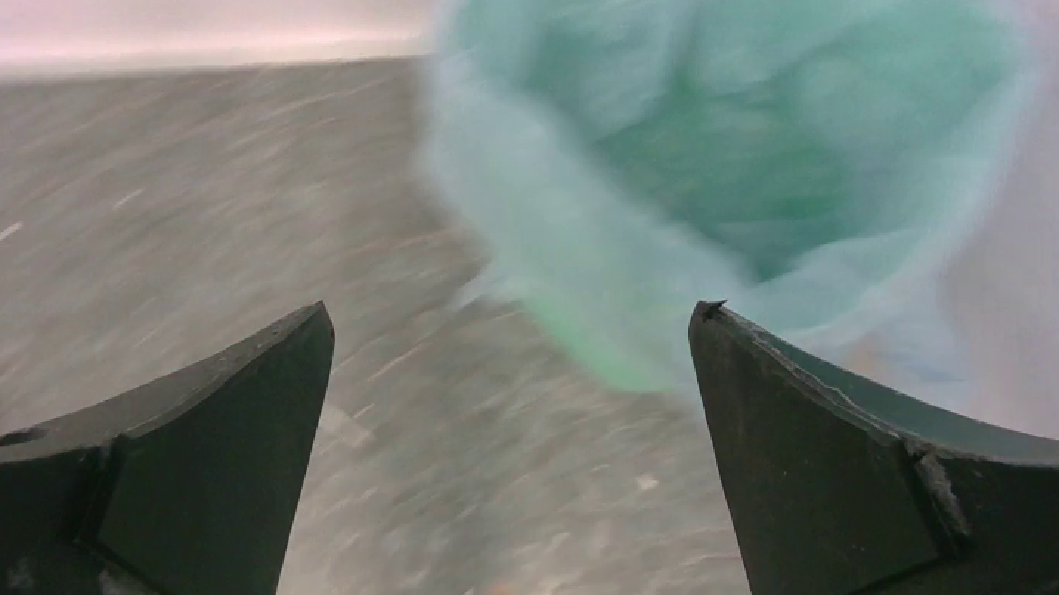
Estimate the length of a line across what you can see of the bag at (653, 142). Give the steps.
Physical size: about 23.6 cm
Opposite edges: (427, 137), (1011, 151)
Apparent size = sqrt((1011 - 427)^2 + (151 - 137)^2) = 584 px
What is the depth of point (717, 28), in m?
0.350
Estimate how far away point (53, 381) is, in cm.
46.7
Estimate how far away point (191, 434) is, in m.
0.085
